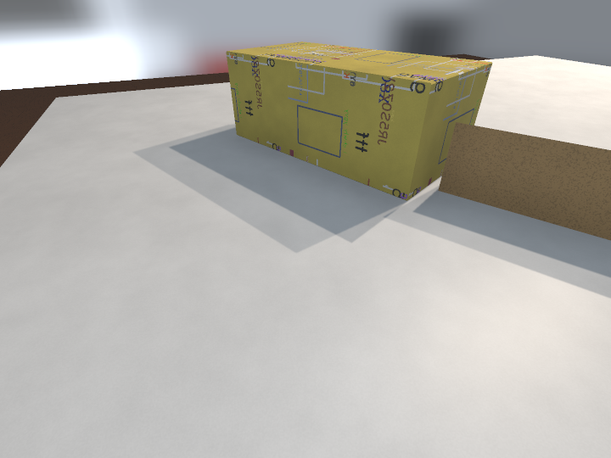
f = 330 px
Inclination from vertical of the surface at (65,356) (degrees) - 90°
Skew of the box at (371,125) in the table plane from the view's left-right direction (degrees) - 43°
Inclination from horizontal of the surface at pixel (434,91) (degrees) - 90°
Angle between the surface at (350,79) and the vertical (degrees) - 0°
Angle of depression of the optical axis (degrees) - 35°
